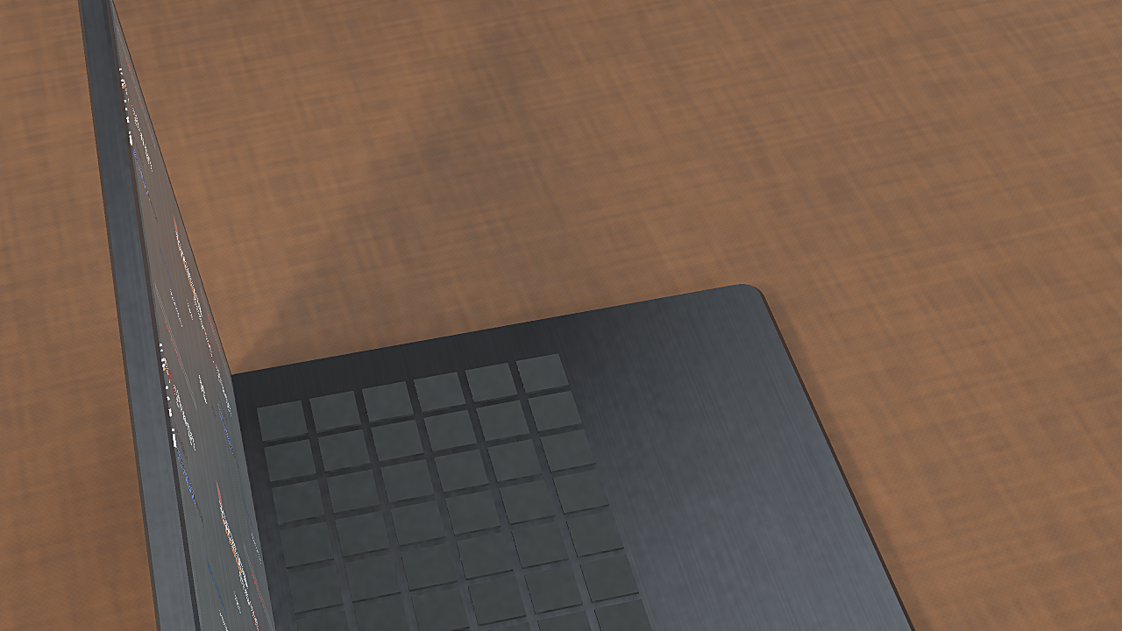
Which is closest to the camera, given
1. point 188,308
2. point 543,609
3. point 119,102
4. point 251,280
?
point 119,102

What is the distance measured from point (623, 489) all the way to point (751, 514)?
45mm

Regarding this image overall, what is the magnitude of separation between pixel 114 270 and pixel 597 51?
0.412 meters

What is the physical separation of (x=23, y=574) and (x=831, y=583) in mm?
272

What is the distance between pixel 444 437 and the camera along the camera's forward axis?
69.7 centimetres

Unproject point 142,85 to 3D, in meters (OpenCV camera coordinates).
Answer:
(-0.181, -0.099, 0.856)

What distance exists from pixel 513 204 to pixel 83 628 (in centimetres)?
25.0

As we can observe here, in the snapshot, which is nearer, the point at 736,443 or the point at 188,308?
the point at 188,308

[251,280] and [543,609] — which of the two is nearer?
[543,609]

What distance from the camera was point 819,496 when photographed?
2.228 feet

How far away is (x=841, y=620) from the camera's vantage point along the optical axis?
0.643 meters

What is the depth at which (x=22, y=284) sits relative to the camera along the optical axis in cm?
77.0

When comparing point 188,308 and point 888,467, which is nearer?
point 188,308

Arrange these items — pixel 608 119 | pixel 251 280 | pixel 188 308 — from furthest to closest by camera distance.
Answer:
pixel 608 119
pixel 251 280
pixel 188 308

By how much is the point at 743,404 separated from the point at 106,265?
0.258m

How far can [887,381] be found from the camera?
28.84 inches

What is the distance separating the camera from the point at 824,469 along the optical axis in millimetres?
687

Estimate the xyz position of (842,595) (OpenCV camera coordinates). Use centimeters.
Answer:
(9.2, 9.2, 65.0)

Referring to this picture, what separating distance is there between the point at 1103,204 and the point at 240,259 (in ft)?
1.137

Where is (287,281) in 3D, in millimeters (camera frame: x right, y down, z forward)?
(-106, -13, 771)

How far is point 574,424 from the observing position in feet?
2.300

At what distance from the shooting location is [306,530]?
0.668 metres

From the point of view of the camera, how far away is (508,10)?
0.893 m
